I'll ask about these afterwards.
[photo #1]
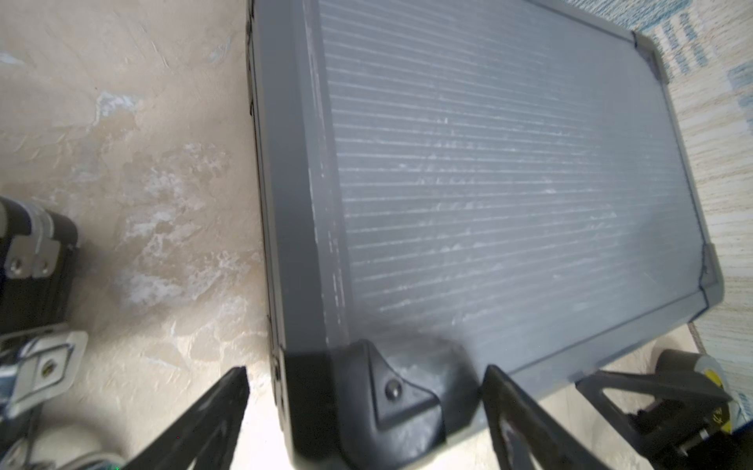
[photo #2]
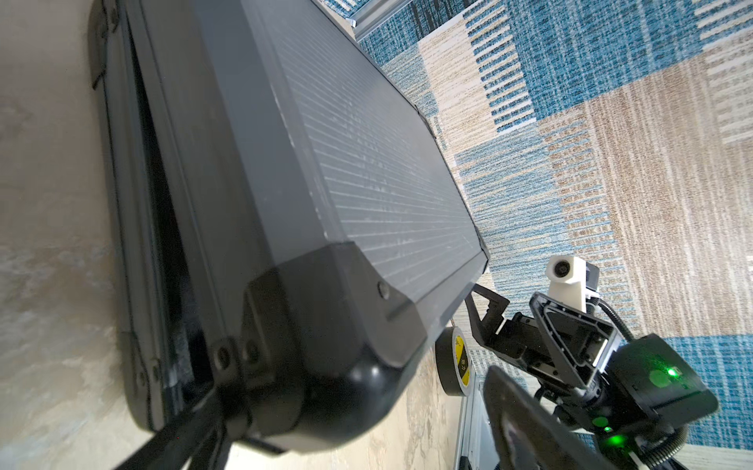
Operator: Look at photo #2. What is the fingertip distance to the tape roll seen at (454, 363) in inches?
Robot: The tape roll seen at (454, 363) is 16 in away.
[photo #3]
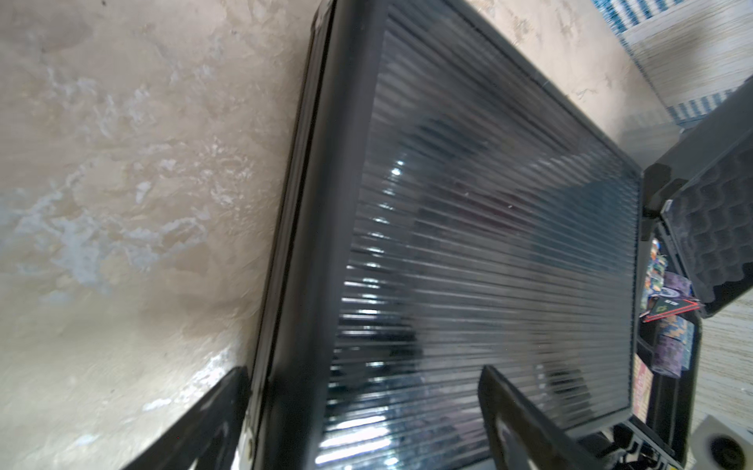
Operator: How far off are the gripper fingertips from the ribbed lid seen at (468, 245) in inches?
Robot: About 3 in straight-line.
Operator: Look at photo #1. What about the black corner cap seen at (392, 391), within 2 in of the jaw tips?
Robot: yes
